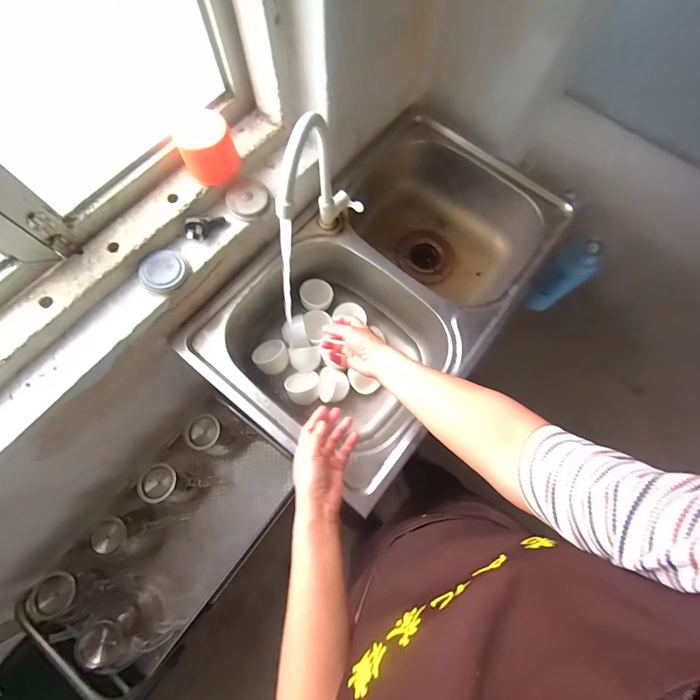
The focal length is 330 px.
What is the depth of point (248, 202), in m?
0.61
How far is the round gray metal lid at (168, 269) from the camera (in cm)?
57.4
